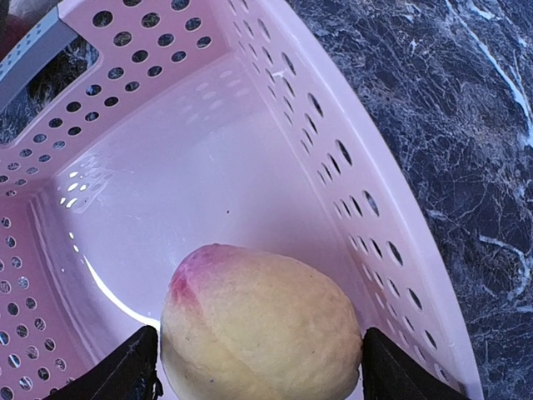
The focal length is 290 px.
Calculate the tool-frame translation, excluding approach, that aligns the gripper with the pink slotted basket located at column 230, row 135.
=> 0.015 m to the left, 0.055 m up.
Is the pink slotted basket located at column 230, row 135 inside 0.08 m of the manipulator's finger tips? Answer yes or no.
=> No.
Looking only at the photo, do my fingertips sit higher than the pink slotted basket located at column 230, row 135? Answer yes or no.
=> No.
